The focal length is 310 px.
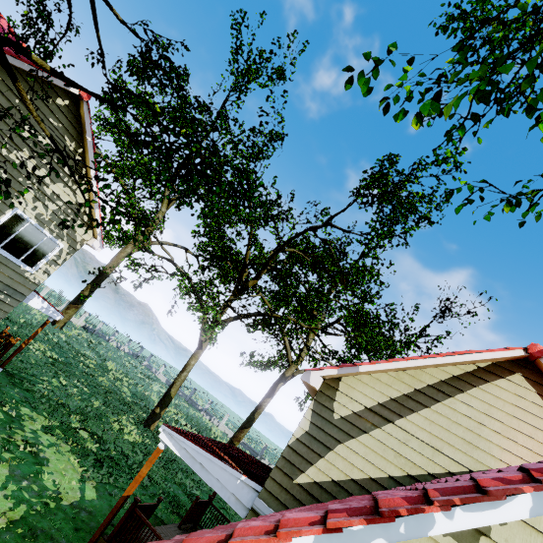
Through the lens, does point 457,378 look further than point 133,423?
No

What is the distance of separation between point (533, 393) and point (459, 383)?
4.95ft

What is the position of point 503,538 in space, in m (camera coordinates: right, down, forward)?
(1.84, 2.11, 2.41)

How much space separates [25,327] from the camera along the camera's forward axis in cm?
2398

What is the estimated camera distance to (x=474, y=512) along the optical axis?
2.33 metres

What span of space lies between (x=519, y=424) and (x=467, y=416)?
1.02 m

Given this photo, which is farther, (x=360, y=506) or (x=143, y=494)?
(x=143, y=494)

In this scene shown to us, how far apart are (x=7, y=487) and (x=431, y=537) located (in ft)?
33.7

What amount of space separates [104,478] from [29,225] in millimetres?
9225

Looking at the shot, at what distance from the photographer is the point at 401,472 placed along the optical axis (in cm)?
677

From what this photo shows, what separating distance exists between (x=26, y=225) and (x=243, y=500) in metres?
10.8

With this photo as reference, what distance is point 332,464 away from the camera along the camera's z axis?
7199 mm

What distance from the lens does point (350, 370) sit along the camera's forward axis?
798 cm

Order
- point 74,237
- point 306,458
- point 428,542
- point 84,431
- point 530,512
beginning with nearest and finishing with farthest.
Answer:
1. point 530,512
2. point 428,542
3. point 306,458
4. point 74,237
5. point 84,431

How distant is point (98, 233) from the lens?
41.7 ft

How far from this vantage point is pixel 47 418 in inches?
515

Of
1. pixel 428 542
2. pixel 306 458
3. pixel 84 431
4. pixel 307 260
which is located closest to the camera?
pixel 428 542

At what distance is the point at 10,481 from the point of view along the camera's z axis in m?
8.52

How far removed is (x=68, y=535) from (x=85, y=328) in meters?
38.8

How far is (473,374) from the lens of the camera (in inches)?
293

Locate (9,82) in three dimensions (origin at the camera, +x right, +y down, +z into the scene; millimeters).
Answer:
(-7440, -5407, 9338)

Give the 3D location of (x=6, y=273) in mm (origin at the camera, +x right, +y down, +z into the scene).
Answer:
(-8871, 80, 11057)
